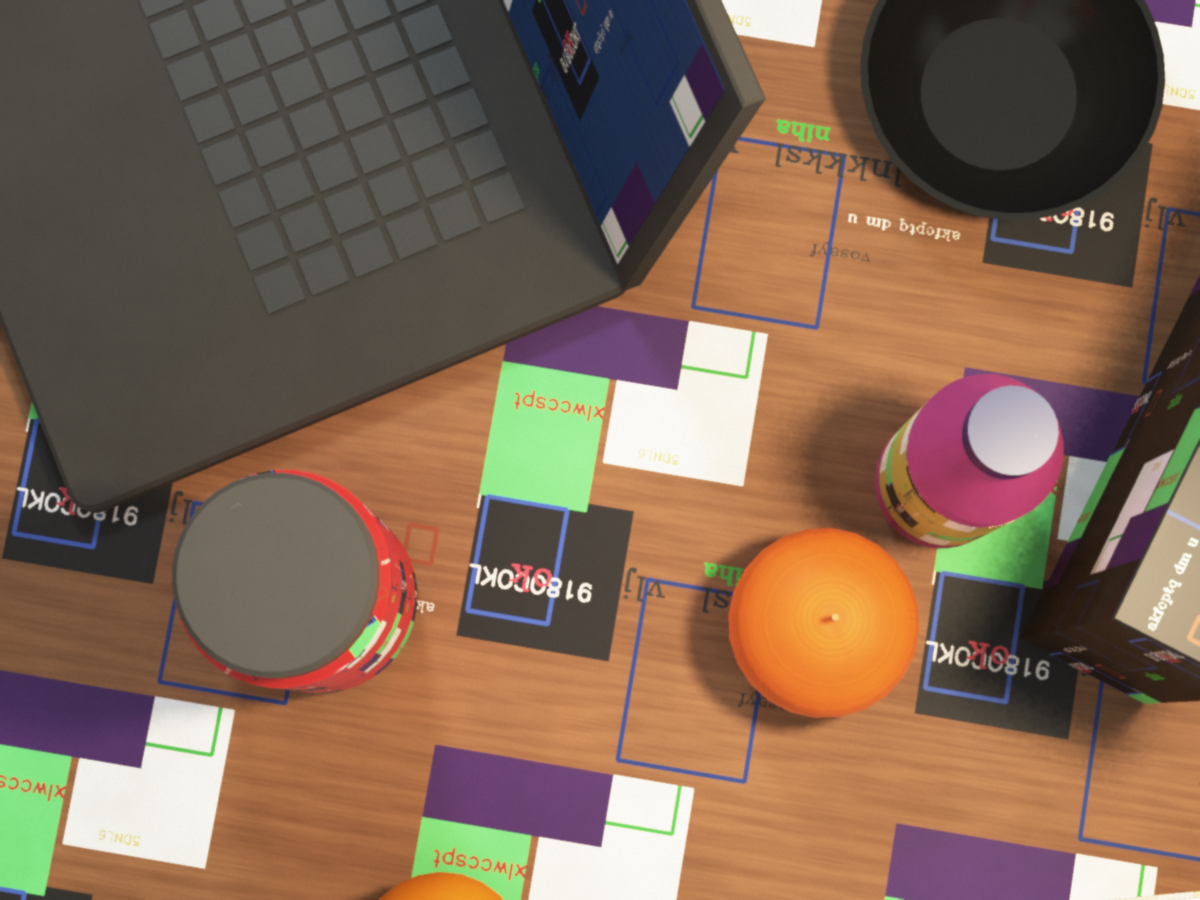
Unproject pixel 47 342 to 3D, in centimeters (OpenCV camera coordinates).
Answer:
(-22.1, -4.3, 88.7)

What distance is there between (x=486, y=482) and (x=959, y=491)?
0.210 m

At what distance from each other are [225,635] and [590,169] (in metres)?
0.243

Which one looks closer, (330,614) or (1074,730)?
(330,614)

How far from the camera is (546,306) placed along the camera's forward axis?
2.915 ft

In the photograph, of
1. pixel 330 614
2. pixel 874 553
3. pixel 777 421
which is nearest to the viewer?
pixel 330 614

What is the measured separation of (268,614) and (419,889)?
5.55 inches

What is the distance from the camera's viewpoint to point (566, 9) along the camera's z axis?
81.6 cm

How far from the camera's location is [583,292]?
2.917 feet

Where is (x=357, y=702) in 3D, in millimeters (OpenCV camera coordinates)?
(-96, 100, 881)

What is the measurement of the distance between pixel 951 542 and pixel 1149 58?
209mm

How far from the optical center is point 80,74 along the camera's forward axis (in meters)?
0.900

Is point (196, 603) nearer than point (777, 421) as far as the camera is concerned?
Yes

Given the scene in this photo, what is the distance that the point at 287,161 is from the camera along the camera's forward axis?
2.939 ft

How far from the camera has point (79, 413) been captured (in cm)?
88.3

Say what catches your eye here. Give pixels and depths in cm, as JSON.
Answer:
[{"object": "bottle", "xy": [969, 461], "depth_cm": 75.4}]

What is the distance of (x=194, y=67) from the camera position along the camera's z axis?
900 mm

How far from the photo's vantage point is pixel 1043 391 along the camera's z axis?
896mm
